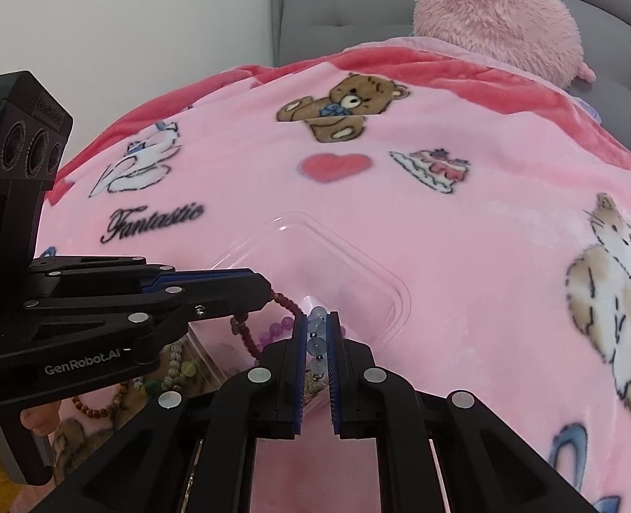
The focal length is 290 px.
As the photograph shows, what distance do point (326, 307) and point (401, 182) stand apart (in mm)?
162

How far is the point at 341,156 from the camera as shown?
330 mm

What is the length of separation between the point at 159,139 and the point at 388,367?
53.8 cm

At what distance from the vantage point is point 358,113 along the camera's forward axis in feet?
1.364

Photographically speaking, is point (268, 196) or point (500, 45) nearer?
point (268, 196)

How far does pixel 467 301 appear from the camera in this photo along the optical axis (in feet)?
0.603

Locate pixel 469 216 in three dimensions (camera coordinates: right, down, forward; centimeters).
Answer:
(14.5, -3.7, 24.1)

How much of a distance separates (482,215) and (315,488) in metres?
0.260

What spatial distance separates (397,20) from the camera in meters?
0.569

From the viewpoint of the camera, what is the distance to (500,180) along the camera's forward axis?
0.911 feet

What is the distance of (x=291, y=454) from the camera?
0.460 ft

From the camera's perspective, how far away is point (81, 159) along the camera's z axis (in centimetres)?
49.7

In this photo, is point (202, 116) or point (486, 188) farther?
point (202, 116)

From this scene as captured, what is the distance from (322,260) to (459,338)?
122 mm

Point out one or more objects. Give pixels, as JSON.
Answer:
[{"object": "dark red bead strand", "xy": [290, 307]}, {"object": "clear plastic box", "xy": [381, 278]}, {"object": "pale blue bead bracelet", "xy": [317, 330]}]

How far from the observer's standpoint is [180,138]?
17.36 inches

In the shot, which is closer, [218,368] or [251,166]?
[218,368]

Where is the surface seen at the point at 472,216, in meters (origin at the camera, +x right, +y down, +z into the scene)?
(0.149, -0.038, 0.241)
